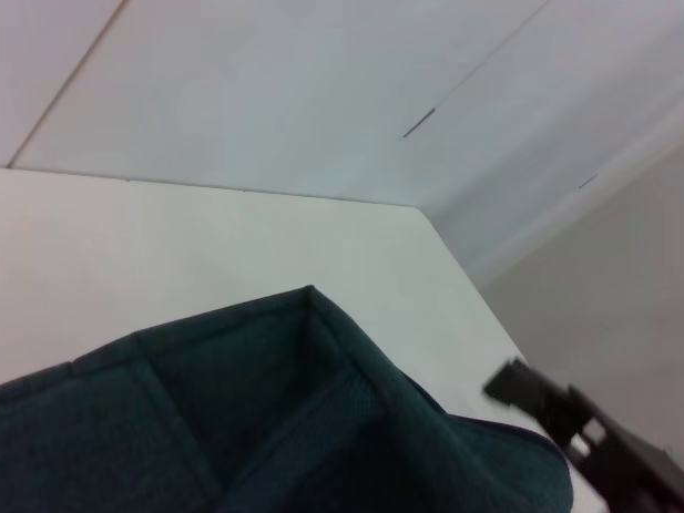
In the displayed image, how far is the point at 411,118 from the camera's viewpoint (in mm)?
647

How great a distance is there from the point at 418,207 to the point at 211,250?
440mm

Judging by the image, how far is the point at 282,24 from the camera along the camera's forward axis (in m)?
0.43

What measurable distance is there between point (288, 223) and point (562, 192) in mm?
728

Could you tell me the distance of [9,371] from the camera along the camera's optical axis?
0.33 m

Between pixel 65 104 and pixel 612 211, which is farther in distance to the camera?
pixel 612 211

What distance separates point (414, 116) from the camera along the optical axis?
2.123 feet

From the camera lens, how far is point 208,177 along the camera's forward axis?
55.2 centimetres

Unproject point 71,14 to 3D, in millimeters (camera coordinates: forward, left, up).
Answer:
(342, 136, 121)

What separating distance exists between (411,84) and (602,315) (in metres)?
1.02

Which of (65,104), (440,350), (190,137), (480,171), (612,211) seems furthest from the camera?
(612,211)

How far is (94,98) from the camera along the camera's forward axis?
0.40 metres

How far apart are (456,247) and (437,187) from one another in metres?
0.32

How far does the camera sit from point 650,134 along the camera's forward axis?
1.17 meters

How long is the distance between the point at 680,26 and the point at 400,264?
42.8 centimetres

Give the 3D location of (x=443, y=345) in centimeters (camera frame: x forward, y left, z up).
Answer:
(71.1, -10.7, -9.3)

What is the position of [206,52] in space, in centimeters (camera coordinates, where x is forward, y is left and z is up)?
(41.7, 8.3, 12.5)

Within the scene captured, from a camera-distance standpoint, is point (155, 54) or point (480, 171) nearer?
point (155, 54)

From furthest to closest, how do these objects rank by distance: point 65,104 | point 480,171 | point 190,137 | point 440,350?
point 480,171, point 440,350, point 190,137, point 65,104

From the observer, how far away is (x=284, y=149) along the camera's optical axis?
57.2cm

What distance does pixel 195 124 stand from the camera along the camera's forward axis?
1.564 feet

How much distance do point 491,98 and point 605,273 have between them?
85.0cm

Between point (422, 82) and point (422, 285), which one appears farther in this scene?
point (422, 285)
